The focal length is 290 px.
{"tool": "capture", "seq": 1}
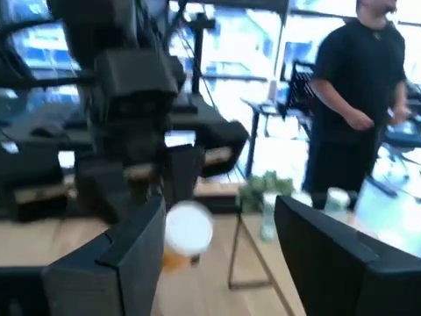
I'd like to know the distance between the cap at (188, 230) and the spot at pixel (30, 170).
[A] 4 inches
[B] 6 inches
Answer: [A]
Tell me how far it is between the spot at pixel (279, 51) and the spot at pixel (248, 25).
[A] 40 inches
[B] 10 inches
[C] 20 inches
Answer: [C]
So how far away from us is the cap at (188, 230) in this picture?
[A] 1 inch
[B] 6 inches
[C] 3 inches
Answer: [B]
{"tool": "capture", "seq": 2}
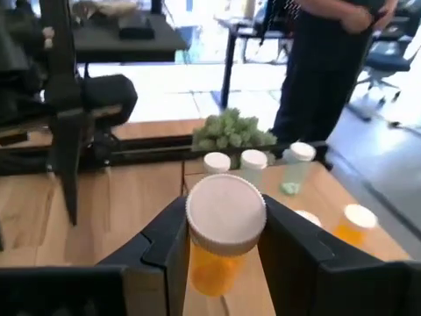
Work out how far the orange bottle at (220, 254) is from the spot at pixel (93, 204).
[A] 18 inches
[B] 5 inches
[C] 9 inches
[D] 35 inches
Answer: [A]
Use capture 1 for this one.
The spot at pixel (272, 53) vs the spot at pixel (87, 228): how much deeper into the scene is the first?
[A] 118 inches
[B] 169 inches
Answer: [A]
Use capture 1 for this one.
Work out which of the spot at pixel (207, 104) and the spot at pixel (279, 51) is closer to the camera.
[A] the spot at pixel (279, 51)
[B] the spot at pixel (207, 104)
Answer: [B]
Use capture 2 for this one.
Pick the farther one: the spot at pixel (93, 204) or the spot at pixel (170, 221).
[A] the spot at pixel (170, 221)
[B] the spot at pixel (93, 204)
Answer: [B]
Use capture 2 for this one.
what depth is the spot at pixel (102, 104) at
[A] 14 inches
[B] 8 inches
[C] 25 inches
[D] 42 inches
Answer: [B]
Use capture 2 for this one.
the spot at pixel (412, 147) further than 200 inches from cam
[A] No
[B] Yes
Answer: [A]
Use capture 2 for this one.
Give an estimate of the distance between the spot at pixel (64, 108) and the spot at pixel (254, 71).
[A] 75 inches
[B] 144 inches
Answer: [B]
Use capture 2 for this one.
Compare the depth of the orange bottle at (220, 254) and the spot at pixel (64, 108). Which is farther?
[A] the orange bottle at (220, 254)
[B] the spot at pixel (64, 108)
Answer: [B]
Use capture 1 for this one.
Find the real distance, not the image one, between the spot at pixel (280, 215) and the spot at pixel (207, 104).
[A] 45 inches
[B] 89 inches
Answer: [A]
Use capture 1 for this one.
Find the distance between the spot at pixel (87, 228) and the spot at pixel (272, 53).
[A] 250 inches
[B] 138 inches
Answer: [B]
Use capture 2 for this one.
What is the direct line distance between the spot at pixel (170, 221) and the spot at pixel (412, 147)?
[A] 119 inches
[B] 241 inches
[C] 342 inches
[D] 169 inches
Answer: [A]
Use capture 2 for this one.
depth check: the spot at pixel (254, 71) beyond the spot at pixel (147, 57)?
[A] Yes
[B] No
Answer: [A]
